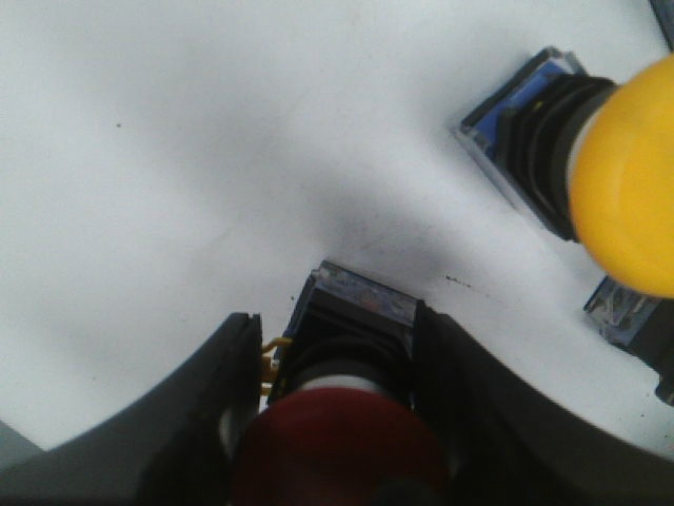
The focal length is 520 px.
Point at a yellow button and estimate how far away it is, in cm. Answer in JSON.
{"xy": [621, 192], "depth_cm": 7.6}
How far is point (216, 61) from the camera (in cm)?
14.0
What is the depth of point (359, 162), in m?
0.149
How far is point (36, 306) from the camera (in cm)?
15.7
